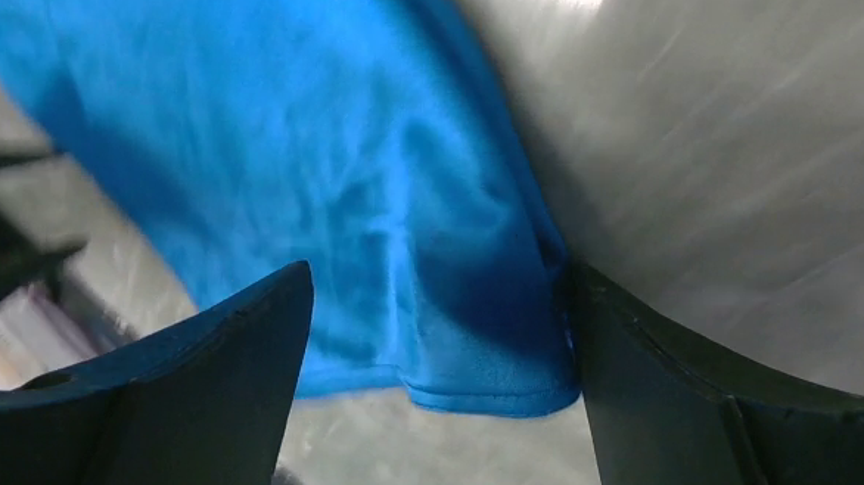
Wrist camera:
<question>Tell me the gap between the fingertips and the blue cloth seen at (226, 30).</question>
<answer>Approximately 9.8 centimeters.</answer>
